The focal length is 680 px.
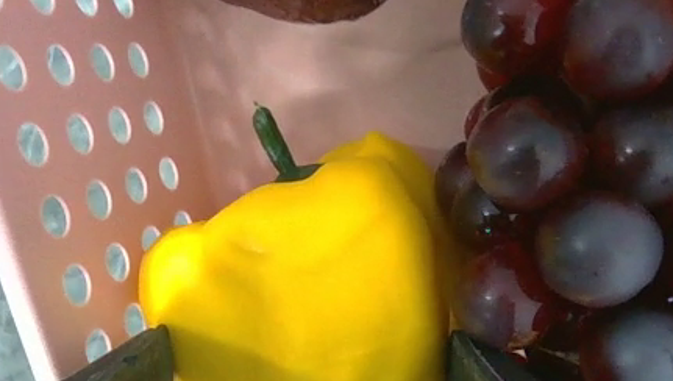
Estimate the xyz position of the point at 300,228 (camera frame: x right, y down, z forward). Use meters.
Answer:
(-0.007, 0.008, 0.136)

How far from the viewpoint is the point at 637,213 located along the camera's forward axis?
0.119 metres

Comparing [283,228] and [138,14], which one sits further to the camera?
[138,14]

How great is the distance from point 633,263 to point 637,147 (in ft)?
0.068

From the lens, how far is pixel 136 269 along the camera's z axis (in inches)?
6.24

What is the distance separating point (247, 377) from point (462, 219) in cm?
5.5

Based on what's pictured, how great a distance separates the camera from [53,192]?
137 millimetres

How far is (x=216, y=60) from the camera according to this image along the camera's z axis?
0.629ft

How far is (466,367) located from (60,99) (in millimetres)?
99

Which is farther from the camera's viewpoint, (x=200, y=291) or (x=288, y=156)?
(x=288, y=156)

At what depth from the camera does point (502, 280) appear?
0.411ft

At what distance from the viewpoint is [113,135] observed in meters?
0.160

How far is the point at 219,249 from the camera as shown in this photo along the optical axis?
0.456 feet

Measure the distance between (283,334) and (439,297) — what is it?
33 mm

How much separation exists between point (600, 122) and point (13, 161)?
0.110 m

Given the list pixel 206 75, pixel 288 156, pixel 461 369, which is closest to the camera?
pixel 461 369

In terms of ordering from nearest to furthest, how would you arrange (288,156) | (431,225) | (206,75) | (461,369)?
(461,369) < (431,225) < (288,156) < (206,75)

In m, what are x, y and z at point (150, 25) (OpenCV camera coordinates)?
(-0.049, -0.043, 0.183)

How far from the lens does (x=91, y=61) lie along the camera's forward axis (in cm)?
15.7

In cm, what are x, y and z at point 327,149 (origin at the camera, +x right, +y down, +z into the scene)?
(-0.3, -1.1, 19.2)

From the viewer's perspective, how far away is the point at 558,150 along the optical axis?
0.391 feet

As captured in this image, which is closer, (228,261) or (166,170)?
(228,261)

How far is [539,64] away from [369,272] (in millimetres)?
51
